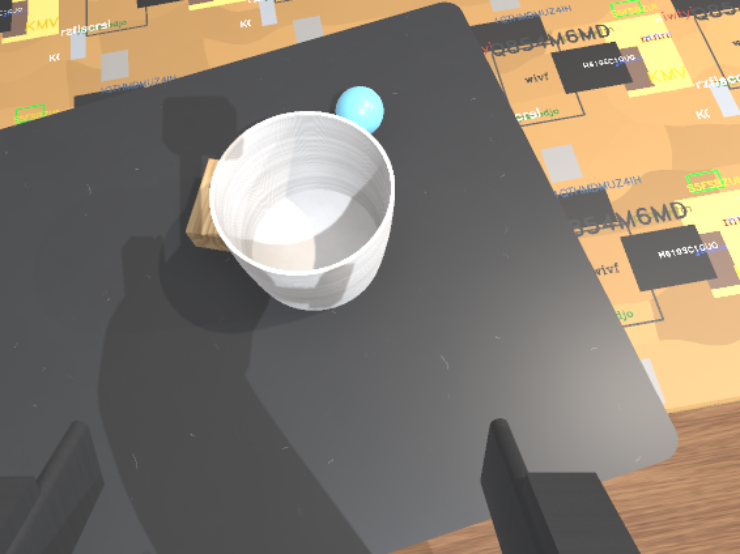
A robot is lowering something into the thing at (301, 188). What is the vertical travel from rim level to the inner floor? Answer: Roughly 0.088 m
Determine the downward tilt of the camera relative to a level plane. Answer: Roughly 69 degrees
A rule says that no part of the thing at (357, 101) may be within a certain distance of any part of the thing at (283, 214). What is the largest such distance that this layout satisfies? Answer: Roughly 0.043 m
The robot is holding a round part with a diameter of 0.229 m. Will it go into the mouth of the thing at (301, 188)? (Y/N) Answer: N
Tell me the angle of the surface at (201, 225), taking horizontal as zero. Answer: Roughly 0 degrees
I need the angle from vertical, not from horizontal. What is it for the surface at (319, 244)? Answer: Roughly 90 degrees
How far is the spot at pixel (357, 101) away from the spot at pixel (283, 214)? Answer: Roughly 0.108 m
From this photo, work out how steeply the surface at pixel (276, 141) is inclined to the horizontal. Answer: Roughly 88 degrees
